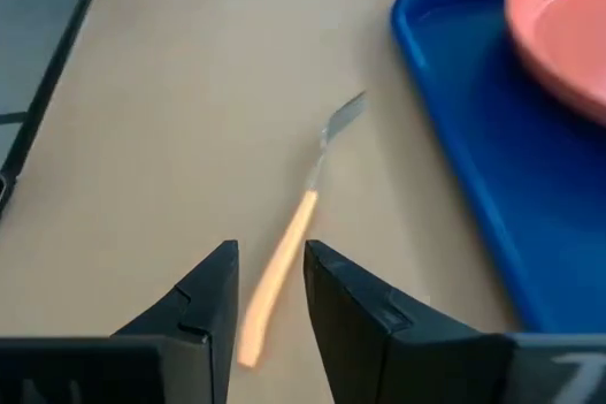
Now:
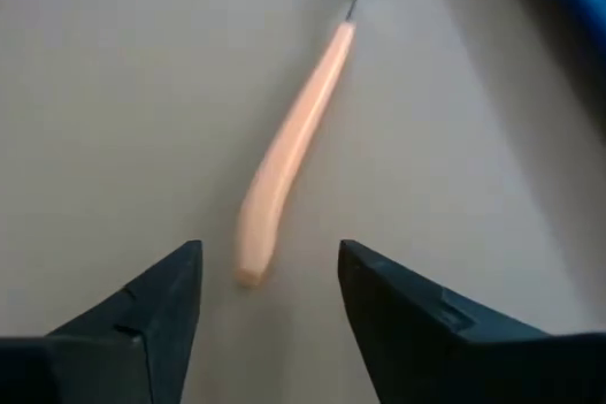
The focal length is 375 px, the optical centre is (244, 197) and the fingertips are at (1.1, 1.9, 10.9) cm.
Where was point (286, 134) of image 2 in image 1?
[274, 263]
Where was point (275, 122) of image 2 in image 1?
[268, 256]
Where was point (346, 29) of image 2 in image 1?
[311, 194]
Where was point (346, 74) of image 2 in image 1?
[314, 224]
